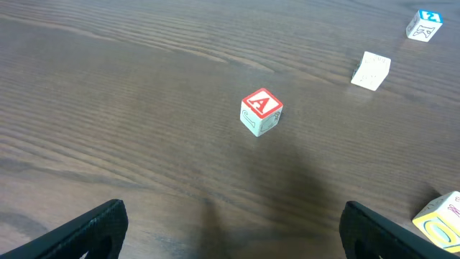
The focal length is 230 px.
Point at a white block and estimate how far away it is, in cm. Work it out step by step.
Location: (425, 24)
Edge pixels: (413, 18), (434, 33)
Span in pixels = sqrt((434 - 413)**2 + (33 - 18)**2) = 26 px
True span ~ 3.6 cm
Depth = focal length * true span / span in pixels = 230 * 3.6 / 26 = 31.8 cm
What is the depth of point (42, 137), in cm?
23.0
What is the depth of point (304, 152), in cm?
23.0
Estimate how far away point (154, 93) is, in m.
0.267
